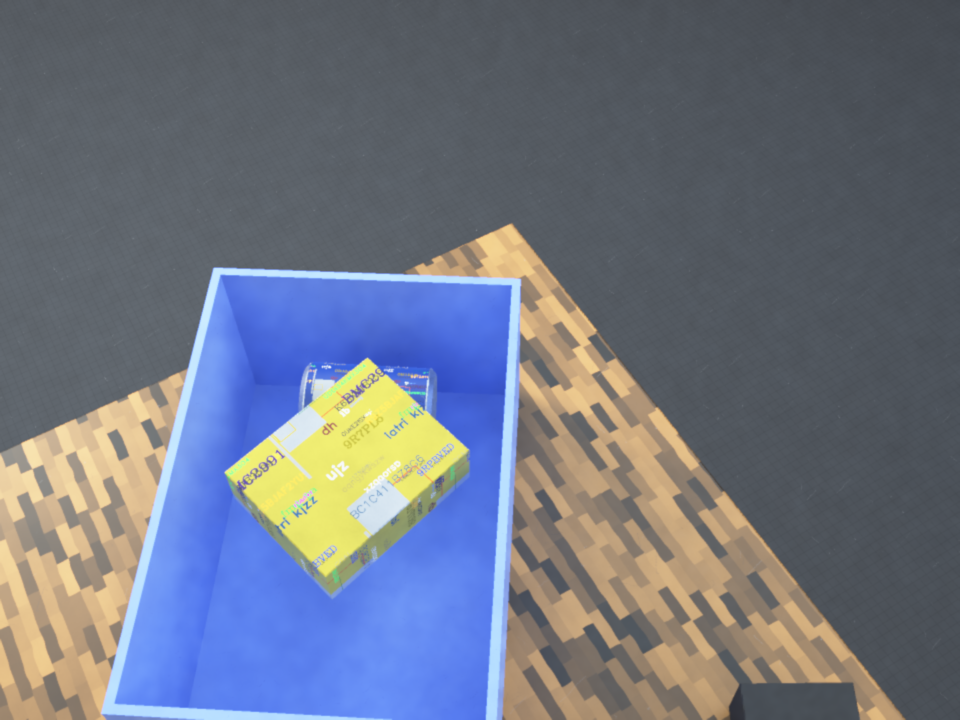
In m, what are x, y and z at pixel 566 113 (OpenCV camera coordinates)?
(0.186, -0.530, 2.472)

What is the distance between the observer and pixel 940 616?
180.6cm

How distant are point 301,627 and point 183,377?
292 millimetres

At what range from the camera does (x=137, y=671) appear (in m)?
0.803

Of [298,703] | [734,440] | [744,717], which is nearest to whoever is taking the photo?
[744,717]

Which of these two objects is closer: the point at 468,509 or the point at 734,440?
the point at 468,509

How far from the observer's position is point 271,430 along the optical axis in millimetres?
1076

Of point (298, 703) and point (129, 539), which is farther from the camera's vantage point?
point (129, 539)

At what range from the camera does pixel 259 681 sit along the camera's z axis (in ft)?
3.077

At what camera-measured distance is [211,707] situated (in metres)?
0.926

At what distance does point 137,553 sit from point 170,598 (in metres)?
0.155

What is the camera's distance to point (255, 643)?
957 millimetres

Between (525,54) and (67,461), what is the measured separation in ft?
5.827

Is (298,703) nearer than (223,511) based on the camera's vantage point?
Yes

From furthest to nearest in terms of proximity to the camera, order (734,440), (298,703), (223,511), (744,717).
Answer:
(734,440) > (223,511) > (298,703) > (744,717)

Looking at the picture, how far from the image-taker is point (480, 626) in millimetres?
961

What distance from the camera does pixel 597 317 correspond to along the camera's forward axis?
215.6 centimetres

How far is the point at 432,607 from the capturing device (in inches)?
38.26

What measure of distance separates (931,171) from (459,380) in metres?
1.637

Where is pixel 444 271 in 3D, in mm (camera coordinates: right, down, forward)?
(-37, -91, 1186)

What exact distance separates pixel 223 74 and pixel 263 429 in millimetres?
1688

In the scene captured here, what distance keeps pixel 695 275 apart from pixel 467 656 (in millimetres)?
1393

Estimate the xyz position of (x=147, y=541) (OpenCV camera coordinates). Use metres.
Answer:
(-0.240, 0.131, 0.828)
